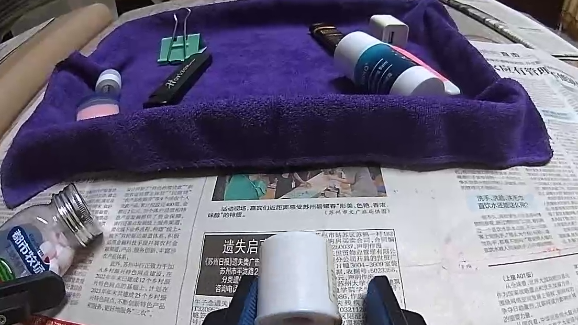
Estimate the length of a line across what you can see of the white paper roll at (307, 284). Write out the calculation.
Actual span ≈ 2.7 cm
Edge pixels: (257, 284), (336, 284)
Apparent span = 336 - 257 = 79 px
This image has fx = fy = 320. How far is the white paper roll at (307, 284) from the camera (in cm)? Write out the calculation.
Distance = focal length · actual span / apparent span = 320 · 2.7 / 79 = 10.9 cm
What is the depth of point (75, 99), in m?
0.193
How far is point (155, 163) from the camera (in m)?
0.162
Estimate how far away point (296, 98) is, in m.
0.150
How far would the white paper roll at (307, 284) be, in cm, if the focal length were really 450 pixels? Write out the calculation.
Distance = focal length · actual span / apparent span = 450 · 2.7 / 79 = 15.4 cm
